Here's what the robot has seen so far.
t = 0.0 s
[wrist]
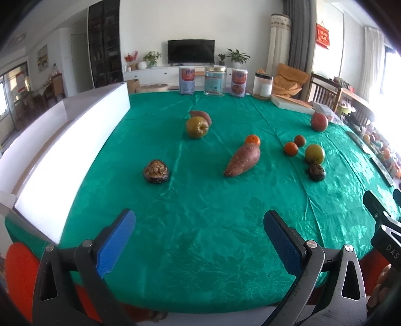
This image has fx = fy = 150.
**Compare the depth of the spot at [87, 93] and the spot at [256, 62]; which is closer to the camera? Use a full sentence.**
Weighing the spot at [87, 93] against the spot at [256, 62] for camera distance, the nearer is the spot at [87, 93].

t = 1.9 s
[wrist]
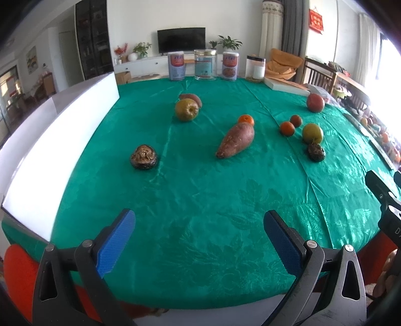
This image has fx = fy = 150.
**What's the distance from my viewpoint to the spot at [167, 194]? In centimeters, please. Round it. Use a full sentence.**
The distance between the lens and the spot at [167, 194] is 19 centimetres.

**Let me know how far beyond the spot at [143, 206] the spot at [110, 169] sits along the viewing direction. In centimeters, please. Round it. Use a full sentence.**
From the viewpoint, the spot at [110, 169] is farther than the spot at [143, 206] by approximately 4 centimetres.

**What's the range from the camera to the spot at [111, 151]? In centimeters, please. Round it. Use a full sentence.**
The camera sees the spot at [111, 151] at a depth of 25 centimetres.

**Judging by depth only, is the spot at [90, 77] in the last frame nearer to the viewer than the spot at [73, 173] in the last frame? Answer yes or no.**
No

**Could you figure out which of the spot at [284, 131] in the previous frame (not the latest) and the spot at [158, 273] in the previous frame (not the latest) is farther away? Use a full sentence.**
In terms of distance to the camera, between the spot at [284, 131] in the previous frame (not the latest) and the spot at [158, 273] in the previous frame (not the latest) the larger belongs to the spot at [284, 131] in the previous frame (not the latest).

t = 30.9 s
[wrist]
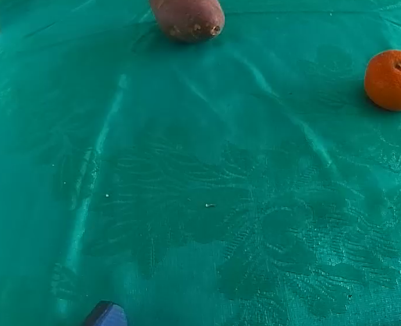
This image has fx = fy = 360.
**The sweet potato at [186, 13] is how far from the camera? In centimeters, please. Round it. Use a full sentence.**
From where the picture was taken, the sweet potato at [186, 13] is about 20 centimetres away.

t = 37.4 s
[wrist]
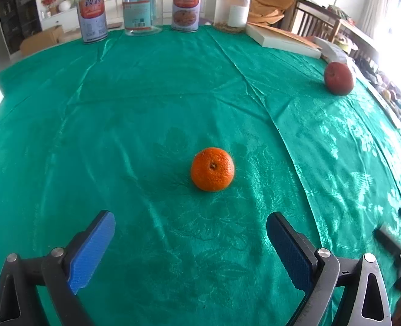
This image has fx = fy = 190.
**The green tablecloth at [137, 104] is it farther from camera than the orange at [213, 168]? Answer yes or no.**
Yes

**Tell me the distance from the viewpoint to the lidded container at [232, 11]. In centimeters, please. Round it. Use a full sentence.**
The distance between the lens and the lidded container at [232, 11] is 32 centimetres.

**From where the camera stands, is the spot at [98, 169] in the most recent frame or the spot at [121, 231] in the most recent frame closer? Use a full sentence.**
Between the spot at [98, 169] in the most recent frame and the spot at [121, 231] in the most recent frame, the lens is nearest to the spot at [121, 231] in the most recent frame.

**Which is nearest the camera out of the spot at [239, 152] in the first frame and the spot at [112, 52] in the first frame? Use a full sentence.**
Comparing how far the spot at [239, 152] in the first frame and the spot at [112, 52] in the first frame are from the camera, the nearer is the spot at [239, 152] in the first frame.

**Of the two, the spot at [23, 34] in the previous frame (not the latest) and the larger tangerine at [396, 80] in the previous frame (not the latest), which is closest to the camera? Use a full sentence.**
Comparing how far the spot at [23, 34] in the previous frame (not the latest) and the larger tangerine at [396, 80] in the previous frame (not the latest) are from the camera, the nearer is the larger tangerine at [396, 80] in the previous frame (not the latest).

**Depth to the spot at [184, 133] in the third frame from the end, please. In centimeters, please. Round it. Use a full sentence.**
As far as I can tell, the spot at [184, 133] in the third frame from the end is 28 centimetres from the camera.

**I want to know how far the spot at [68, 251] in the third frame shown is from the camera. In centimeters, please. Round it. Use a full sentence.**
From where the picture was taken, the spot at [68, 251] in the third frame shown is about 14 centimetres away.

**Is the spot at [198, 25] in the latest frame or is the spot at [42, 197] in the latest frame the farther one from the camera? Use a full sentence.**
Between the spot at [198, 25] in the latest frame and the spot at [42, 197] in the latest frame, the more distant from the lens is the spot at [198, 25] in the latest frame.

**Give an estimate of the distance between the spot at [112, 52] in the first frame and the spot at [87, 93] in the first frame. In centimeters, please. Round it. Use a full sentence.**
The distance from the spot at [112, 52] in the first frame to the spot at [87, 93] in the first frame is 281 centimetres.

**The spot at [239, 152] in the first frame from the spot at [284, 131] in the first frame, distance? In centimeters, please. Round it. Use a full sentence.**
Measured point to point, the spot at [239, 152] in the first frame and the spot at [284, 131] in the first frame are 23 centimetres apart.

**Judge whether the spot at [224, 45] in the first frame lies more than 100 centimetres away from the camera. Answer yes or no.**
Yes

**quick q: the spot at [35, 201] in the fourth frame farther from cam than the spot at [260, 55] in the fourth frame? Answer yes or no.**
No

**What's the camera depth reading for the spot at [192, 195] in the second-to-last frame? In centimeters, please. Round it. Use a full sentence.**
The scene depth at the spot at [192, 195] in the second-to-last frame is 14 centimetres.

